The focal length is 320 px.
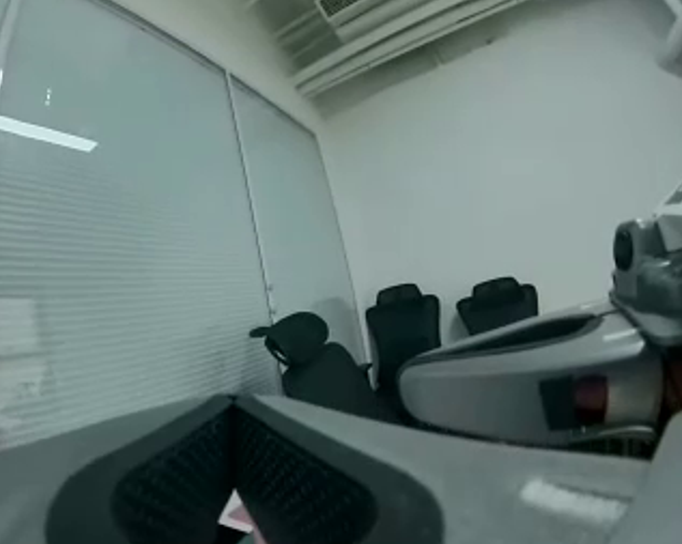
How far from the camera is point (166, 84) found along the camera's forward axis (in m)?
1.00

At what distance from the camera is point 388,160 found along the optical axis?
2385 mm

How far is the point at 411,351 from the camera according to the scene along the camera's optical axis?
2.17 m

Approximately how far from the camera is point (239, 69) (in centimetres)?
153.6

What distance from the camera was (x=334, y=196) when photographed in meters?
2.39

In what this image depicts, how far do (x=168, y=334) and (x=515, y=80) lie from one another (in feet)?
8.77

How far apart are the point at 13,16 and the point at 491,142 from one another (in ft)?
8.56

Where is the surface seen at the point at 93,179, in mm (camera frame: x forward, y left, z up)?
(665, 643, 242)

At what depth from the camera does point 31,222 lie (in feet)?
1.62

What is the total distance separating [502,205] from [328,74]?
1513 millimetres

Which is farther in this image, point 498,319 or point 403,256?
point 403,256

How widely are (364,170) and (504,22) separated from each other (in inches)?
64.56

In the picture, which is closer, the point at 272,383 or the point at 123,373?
the point at 123,373

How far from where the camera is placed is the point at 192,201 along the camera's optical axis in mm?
1020

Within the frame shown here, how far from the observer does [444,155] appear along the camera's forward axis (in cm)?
227.7

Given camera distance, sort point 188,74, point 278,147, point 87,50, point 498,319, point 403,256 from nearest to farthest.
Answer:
1. point 87,50
2. point 188,74
3. point 278,147
4. point 498,319
5. point 403,256

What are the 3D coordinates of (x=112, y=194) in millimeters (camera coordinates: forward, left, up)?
(719, 614, 209)

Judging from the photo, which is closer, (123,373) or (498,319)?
(123,373)

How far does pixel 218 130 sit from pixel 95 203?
2.457 feet

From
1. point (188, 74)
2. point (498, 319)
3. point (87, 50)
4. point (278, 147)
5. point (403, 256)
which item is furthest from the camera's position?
point (403, 256)

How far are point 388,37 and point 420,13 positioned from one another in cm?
27.4

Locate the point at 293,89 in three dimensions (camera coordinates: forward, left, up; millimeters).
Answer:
(2186, 286, 1355)

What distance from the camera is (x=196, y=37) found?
1.23 meters
